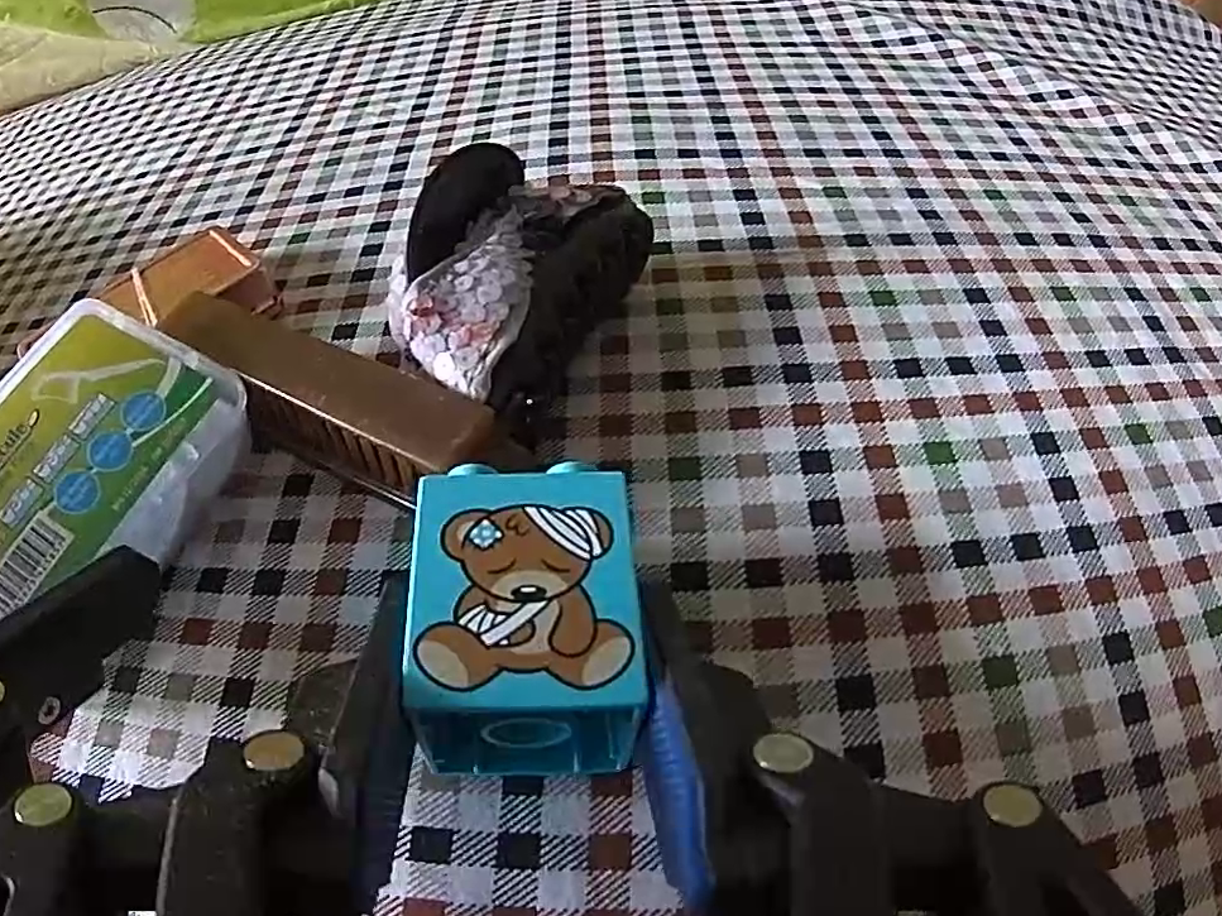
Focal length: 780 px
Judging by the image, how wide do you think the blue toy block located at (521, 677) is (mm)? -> approximately 31 mm
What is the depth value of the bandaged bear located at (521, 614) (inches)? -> approximately 3.9 in
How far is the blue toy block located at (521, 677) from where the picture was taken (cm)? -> approximately 9.4 cm
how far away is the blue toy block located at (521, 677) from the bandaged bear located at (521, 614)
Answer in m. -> approximately 0.009 m
